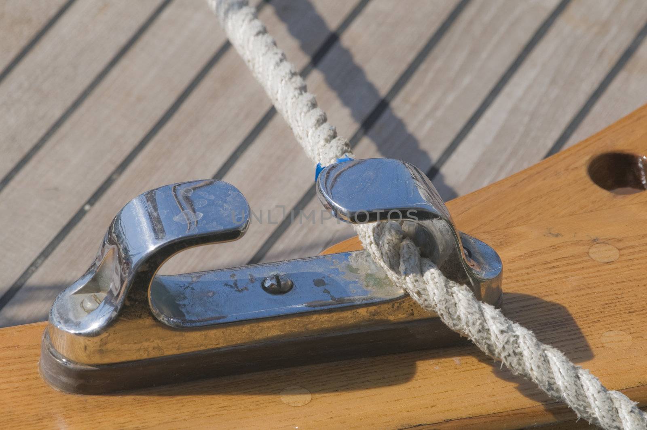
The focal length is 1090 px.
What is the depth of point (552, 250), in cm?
47.8
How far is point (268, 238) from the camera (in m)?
0.611
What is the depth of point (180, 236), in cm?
38.9
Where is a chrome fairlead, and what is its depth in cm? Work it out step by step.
Pixel: (251, 298)
Edges: (47, 327), (487, 246)
Size in pixels = sqrt((487 - 47)^2 + (327 - 246)^2) = 447 px
Real size ≈ 17.0 cm
Depth = focal length * real size / size in pixels = 1090 * 17.0 / 447 = 41.5 cm
